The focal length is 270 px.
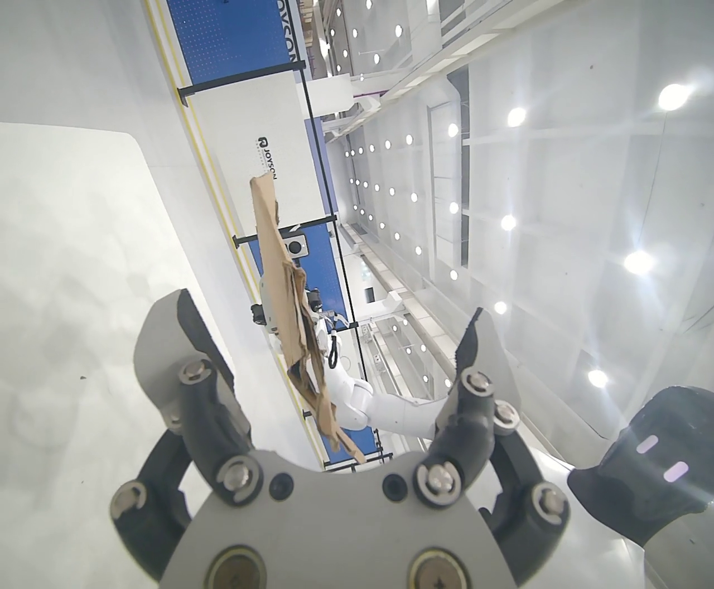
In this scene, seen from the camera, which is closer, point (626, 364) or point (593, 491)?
point (593, 491)

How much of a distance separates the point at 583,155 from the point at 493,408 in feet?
14.596

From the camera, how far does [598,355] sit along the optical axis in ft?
11.041

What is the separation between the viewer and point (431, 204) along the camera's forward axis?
577.7cm

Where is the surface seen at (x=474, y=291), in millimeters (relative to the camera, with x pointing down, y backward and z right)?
(-143, -5306, 2686)

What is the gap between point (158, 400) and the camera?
0.076 meters

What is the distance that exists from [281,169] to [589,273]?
13.039 feet

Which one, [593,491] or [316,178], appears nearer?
[593,491]

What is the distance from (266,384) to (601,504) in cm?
283.9

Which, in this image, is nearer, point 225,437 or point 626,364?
point 225,437

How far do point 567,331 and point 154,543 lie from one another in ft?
16.234

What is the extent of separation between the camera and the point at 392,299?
7180 millimetres

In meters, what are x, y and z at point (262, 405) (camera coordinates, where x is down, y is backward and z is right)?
(1.030, -2.572, -0.763)

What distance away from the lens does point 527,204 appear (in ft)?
12.536

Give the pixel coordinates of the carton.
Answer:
[281,279]

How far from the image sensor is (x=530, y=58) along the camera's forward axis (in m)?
3.193

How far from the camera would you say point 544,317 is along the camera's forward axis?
13.022 ft

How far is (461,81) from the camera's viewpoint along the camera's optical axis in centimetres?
434.8
